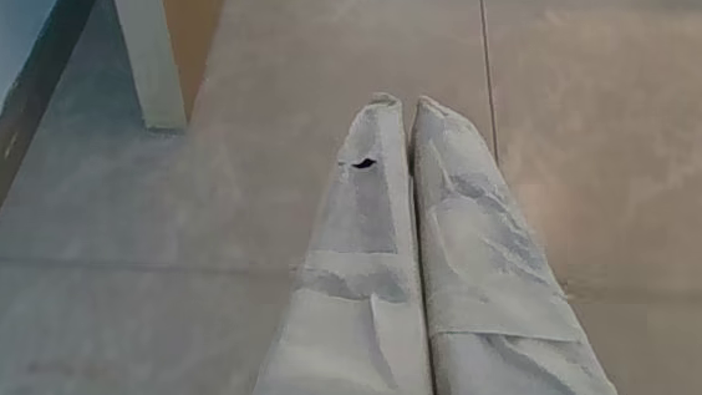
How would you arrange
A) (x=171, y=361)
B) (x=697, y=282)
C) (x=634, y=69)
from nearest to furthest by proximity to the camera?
(x=171, y=361), (x=697, y=282), (x=634, y=69)

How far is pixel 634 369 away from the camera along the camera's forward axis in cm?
85.9

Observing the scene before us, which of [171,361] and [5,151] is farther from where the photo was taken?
[5,151]

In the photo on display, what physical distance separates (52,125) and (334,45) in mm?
419

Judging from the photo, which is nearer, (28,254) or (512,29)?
(28,254)

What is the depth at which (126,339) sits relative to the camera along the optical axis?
86.8 centimetres

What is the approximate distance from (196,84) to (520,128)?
0.446 meters

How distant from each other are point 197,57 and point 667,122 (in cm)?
65.1

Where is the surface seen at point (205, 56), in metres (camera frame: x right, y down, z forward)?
(-0.213, -0.204, 1.164)

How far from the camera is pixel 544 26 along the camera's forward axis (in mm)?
1247

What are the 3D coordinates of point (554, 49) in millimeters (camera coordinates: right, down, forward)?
(302, -222, 1210)

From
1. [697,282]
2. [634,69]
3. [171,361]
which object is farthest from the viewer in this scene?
[634,69]

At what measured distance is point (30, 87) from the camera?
1.061 metres

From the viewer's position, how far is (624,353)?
2.861 ft

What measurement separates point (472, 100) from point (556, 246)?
25.8 centimetres

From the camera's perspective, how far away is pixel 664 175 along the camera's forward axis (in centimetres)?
104.5

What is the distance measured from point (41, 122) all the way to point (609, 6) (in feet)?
2.880

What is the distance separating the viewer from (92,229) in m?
0.964

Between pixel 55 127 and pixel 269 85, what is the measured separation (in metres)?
0.298

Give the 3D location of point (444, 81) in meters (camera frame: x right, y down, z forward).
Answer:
(0.132, -0.166, 1.157)

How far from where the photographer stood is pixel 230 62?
3.850ft

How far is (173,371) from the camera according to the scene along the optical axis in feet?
2.773
